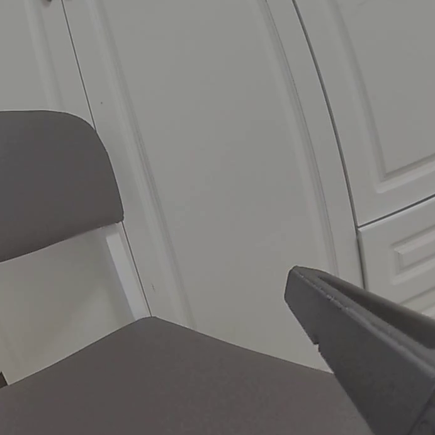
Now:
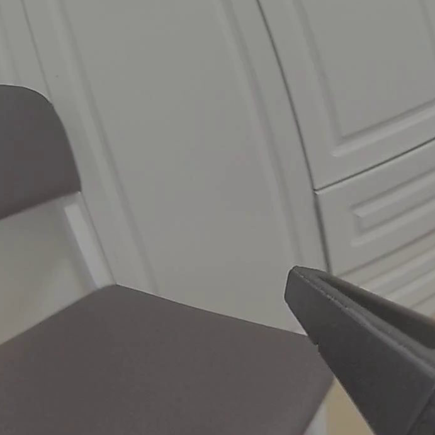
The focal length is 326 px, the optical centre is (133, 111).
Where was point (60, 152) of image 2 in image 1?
[104, 181]
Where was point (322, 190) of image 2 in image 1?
[364, 227]
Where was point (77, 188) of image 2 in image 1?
[119, 218]
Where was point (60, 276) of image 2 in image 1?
[97, 306]
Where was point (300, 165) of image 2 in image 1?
[343, 201]
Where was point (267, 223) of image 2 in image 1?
[307, 259]
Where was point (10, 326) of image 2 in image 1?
[37, 350]
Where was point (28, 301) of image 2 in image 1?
[58, 327]
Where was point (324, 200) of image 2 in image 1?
[366, 237]
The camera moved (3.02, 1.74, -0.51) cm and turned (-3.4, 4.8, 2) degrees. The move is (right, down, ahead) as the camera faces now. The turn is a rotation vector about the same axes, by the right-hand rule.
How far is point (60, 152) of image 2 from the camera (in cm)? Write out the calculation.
Same point in image 1: (104, 181)
Lens distortion: small
With the camera's turn undone = (104, 181) rotated by (3.4, -4.8, -2) degrees = (79, 163)
Parallax in x = 79 - 60 = 19 px
Pixels from centre = 79 - 133 = -54 px
Depth = (focal length * move right - pixels from centre * move ahead) / parallax = (326 * 3.02 - (-54) * (-0.51)) / 19 = (984.52 - 27.54) / 19 = 956.98 / 19 = 50.4 cm
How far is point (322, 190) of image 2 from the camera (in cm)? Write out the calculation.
Same point in image 1: (364, 227)
Lens distortion: too large to triangulate
Estimated depth ~ 52.5 cm
